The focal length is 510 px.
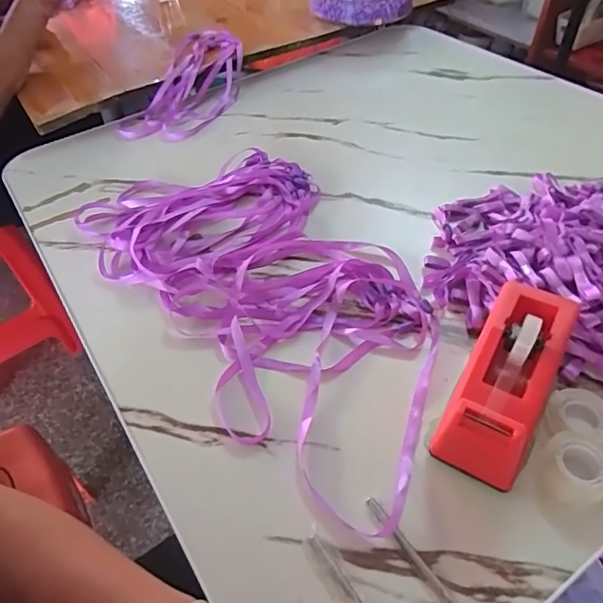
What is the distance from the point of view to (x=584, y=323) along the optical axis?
446 millimetres

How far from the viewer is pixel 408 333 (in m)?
0.484

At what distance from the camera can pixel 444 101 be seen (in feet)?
2.629

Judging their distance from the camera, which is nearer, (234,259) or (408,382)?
(408,382)

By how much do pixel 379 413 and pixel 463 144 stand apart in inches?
17.94

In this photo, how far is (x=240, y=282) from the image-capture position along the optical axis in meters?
0.517

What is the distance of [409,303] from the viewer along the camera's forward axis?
49.8 centimetres

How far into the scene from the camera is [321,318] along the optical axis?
498 millimetres

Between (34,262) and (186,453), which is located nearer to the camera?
(186,453)

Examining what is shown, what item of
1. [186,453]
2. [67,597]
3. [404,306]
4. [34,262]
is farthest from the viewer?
[34,262]

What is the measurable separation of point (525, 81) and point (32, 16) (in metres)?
0.878

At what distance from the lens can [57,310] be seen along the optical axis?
1.295 meters

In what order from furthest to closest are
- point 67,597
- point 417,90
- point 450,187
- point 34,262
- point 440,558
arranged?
point 34,262 > point 417,90 > point 450,187 > point 440,558 > point 67,597

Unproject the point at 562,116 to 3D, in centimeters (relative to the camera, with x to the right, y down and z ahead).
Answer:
(37.6, -26.9, 75.2)

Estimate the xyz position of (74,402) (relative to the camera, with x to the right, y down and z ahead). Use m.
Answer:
(-0.598, 0.265, 1.314)

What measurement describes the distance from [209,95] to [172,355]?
1.786ft

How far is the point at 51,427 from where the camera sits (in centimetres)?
127.1

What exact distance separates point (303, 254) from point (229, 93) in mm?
433

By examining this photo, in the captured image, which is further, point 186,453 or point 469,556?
point 186,453

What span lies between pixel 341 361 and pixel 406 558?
16.5cm

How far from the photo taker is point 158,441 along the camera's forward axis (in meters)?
0.419

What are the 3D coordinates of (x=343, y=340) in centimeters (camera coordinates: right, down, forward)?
(3.9, 3.6, 47.8)

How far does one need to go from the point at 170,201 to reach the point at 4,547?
42.0 centimetres
